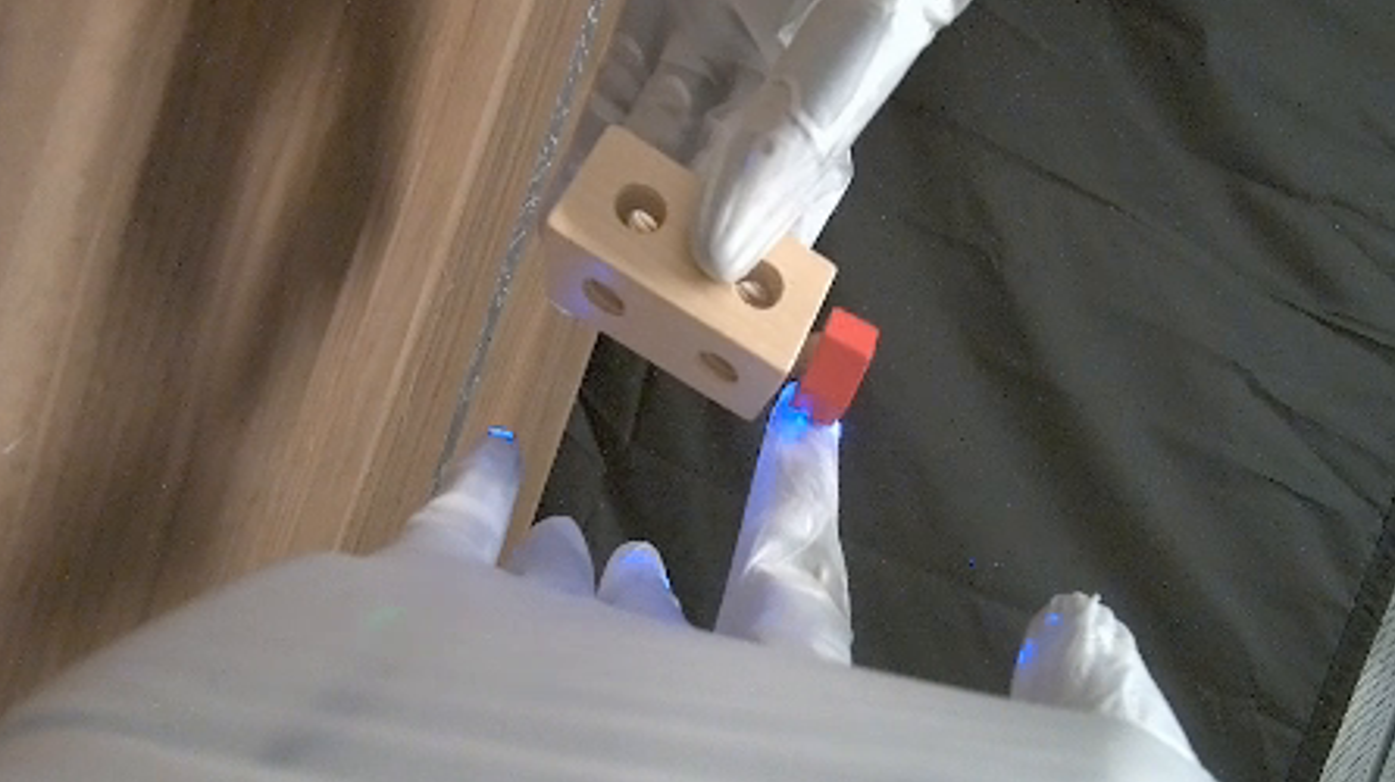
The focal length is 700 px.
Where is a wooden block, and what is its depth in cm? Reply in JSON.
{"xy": [677, 261], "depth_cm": 15.1}
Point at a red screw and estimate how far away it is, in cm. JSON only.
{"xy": [836, 361], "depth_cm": 14.3}
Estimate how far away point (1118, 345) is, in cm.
67.8
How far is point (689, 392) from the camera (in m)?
0.660
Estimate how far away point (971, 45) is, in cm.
66.2
